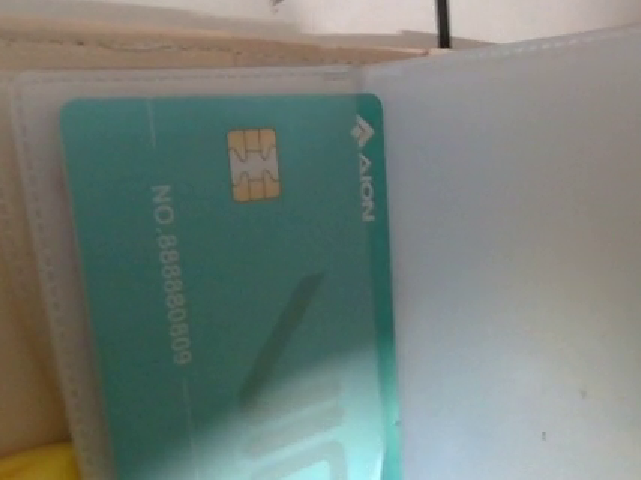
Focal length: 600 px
Input: Give an estimate of the distance between the spot at pixel [182, 221] and the spot at pixel [141, 191]. I need it in centimetres.
Output: 0.7
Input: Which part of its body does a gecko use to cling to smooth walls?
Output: A gecko clings to smooth walls with the tiny hairs on its toe pads.
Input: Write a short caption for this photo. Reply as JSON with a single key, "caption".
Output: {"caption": "A card with a chip tucked inside a clear plastic holder"}
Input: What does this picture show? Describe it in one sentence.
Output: A teal card with a gold-coloured chip sits in a translucent plastic holder that is lying open, with a bit of something yellow in the bottom left corner.
Input: how far away is the spot at pixel [234, 245] from the spot at pixel [503, 123]
I need it in centimetres.
Output: 4.6
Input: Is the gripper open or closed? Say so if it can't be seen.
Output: The gripper can't be seen
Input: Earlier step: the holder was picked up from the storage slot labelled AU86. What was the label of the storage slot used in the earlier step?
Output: AU86
Input: What is the true 3D distance from the teal credit card at [230, 342] to the frosted sleeve page at [538, 297], in centimetres?
Output: 4.9
